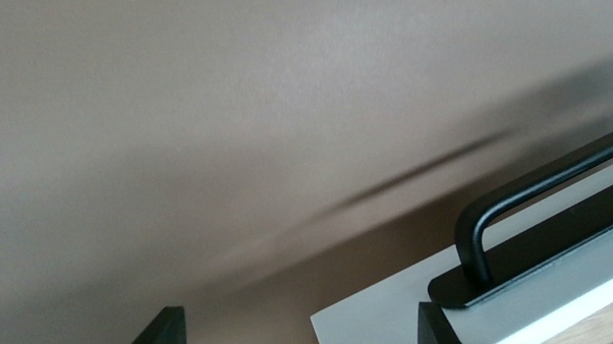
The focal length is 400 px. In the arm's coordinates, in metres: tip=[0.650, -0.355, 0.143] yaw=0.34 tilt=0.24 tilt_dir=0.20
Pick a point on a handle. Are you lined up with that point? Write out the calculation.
Handle: pixel (476, 217)
Spot straight below the gripper: (271, 221)
Offset right in the image ≈ 0.082 m
Offset up in the image ≈ 0.034 m
Image right, in the arm's axes = (cos(yaw), sin(yaw)) = (cos(0.34), sin(0.34)) = (0.943, 0.333)
Image up, in the arm's axes = (-sin(yaw), cos(yaw)) = (-0.333, 0.943)
Move = offset right * image right + offset up * image up = 0.082 * (0.943, 0.333) + 0.034 * (-0.333, 0.943) = (0.066, 0.059) m
Target = tip + move = (0.650, -0.355) + (0.066, 0.059) = (0.716, -0.296) m
Distance to move = sqrt(0.066^2 + 0.059^2) = 0.089 m
Lined up (within 0.02 m)? 0.089 >= 0.02, so no
